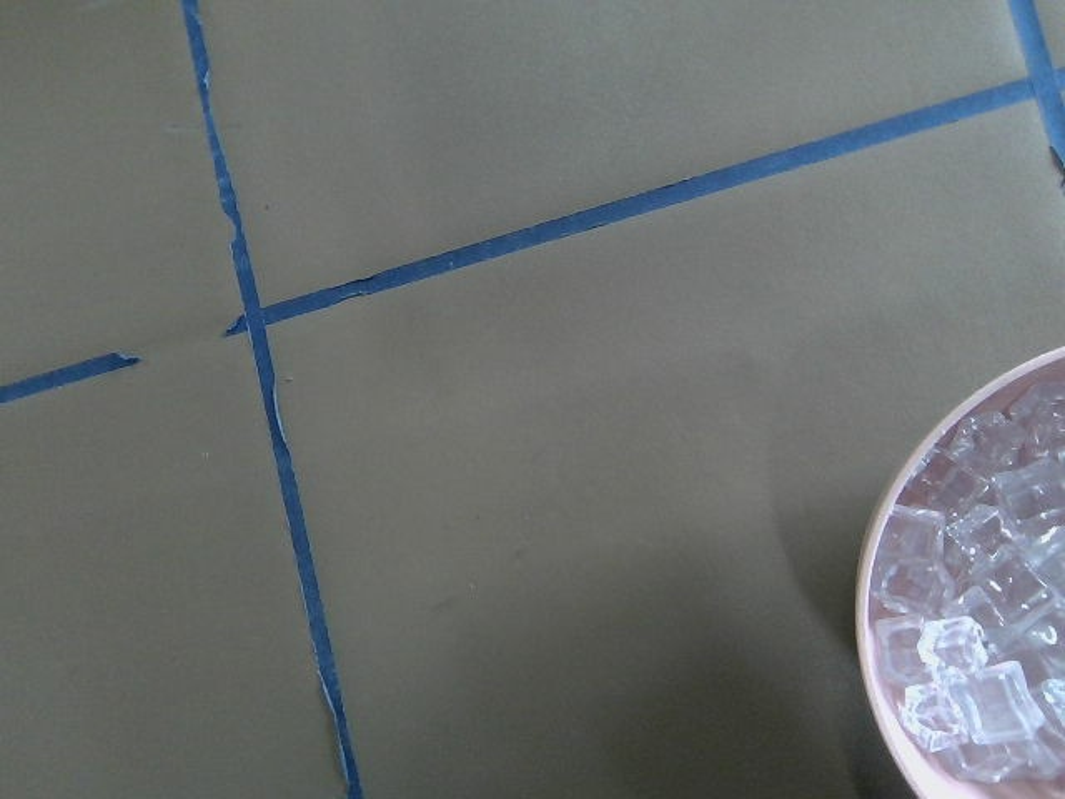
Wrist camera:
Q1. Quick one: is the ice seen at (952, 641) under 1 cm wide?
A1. No

